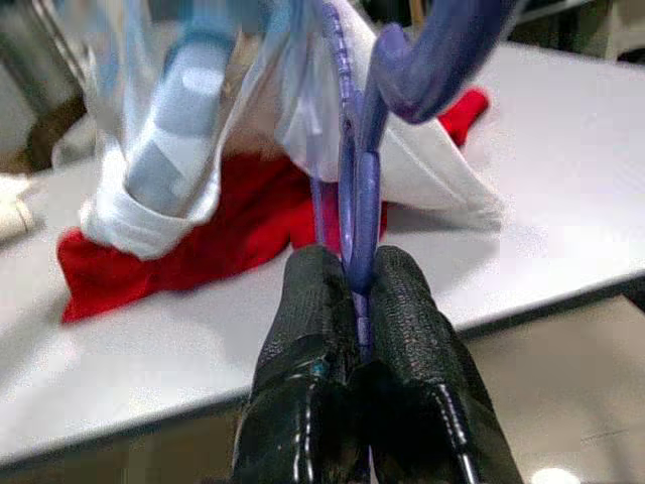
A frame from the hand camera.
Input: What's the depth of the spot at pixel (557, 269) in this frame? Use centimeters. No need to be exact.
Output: 25 centimeters.
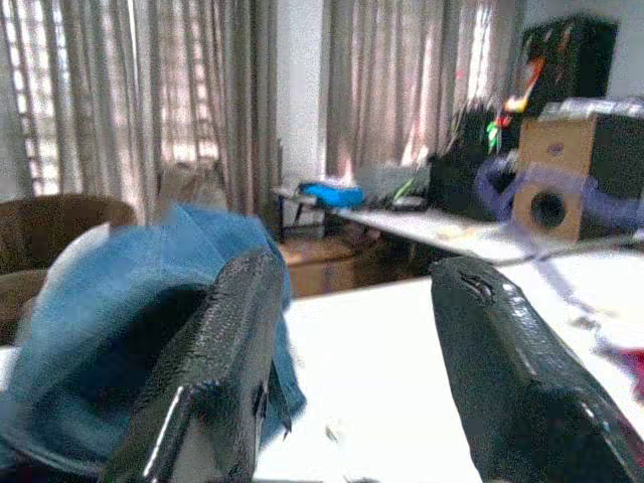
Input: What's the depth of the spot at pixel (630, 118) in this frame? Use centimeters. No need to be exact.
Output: 107 centimeters.
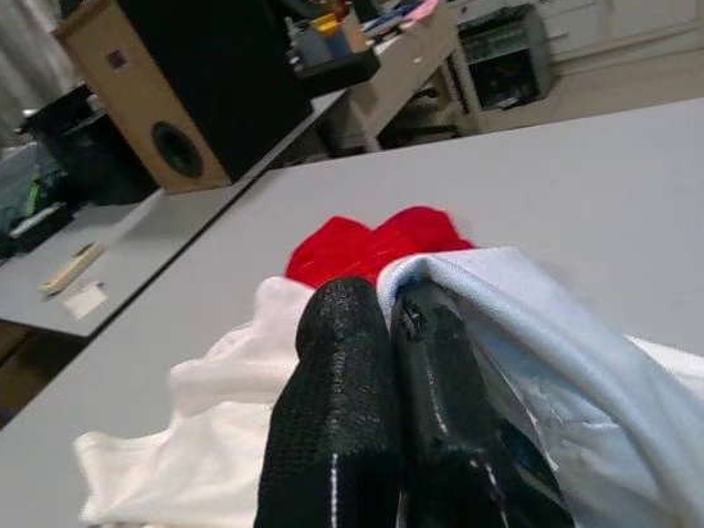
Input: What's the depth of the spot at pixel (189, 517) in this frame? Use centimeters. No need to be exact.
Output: 27 centimeters.
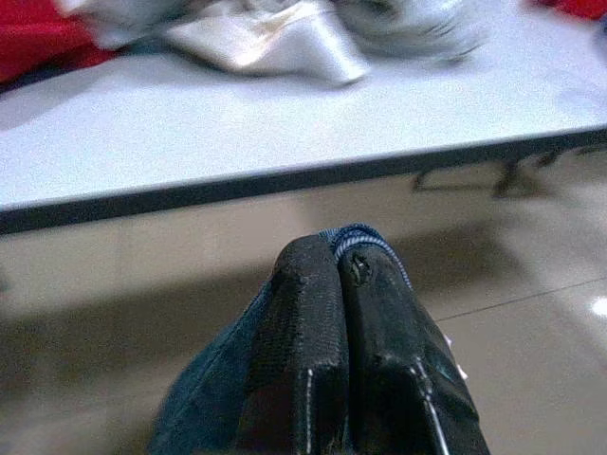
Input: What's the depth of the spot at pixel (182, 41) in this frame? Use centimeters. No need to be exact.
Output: 28 centimeters.
